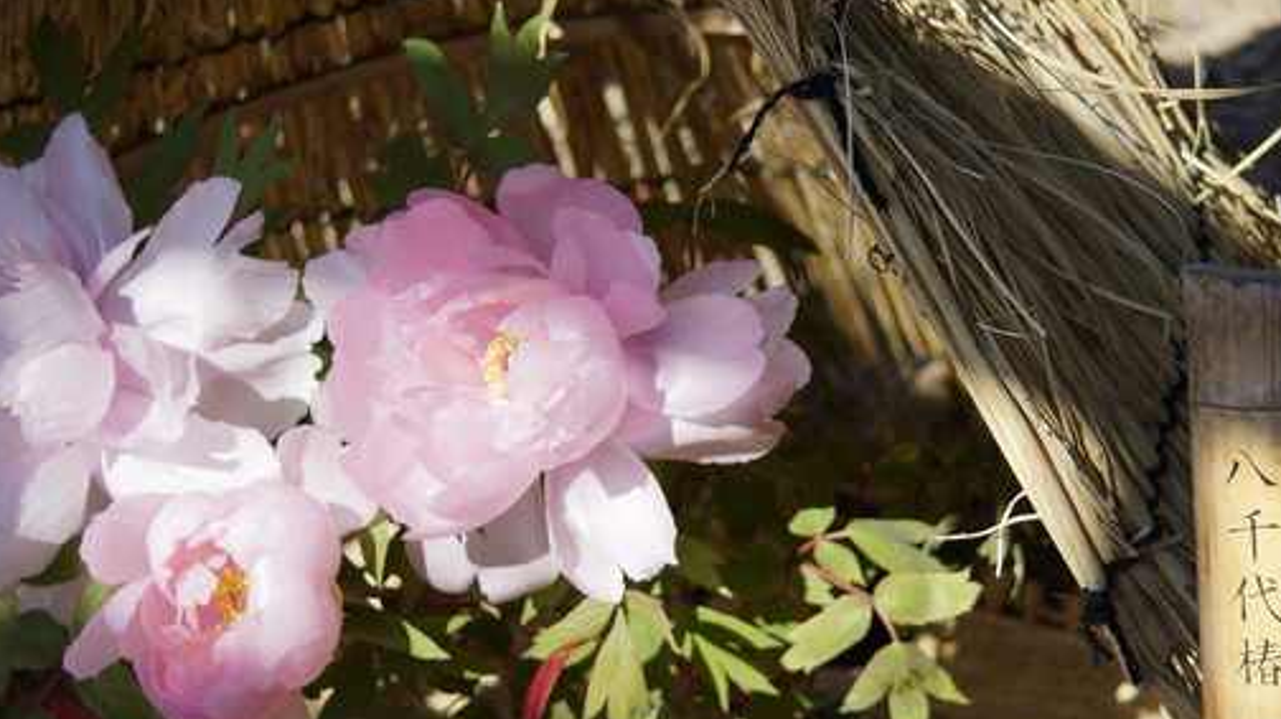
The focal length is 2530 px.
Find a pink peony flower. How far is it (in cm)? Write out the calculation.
Location: (540, 379)
Endpoints: (331, 364), (781, 400)
Apparent size = √((781 - 331)² + (400 - 364)²) = 451 px
Real size ≈ 15.5 cm
Depth = focal length × real size / apparent size = 2530 × 15.5 / 451 = 87.0 cm
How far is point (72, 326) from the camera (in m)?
0.877
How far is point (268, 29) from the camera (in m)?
1.233
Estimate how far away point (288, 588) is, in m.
0.859
